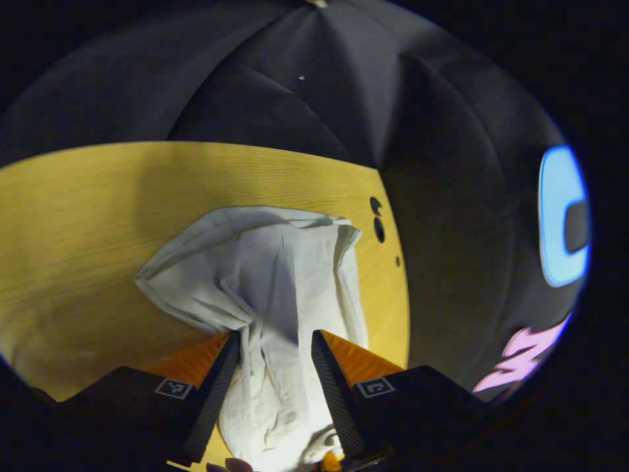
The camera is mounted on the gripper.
the white trousers @ <261, 262> or the spot at pixel <228, 318> in front: The spot at pixel <228, 318>
camera depth of the spot at pixel <233, 242>: 5.3 inches
distance camera to the spot at pixel <118, 290>: 2.9 inches
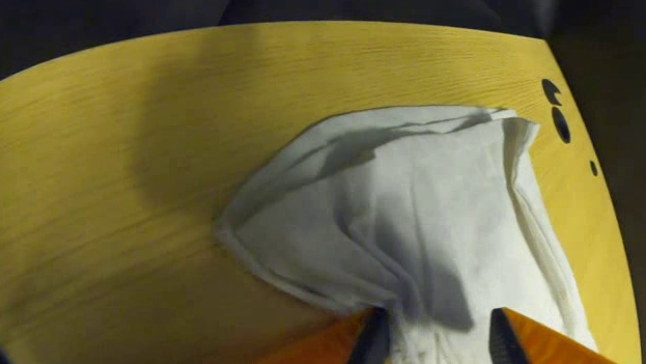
the spot at pixel <176, 296> or the spot at pixel <530, 78> in front: The spot at pixel <176, 296>
camera depth of the spot at pixel <386, 315>: 5.0 inches
distance camera to the spot at pixel <467, 171>: 7.3 inches
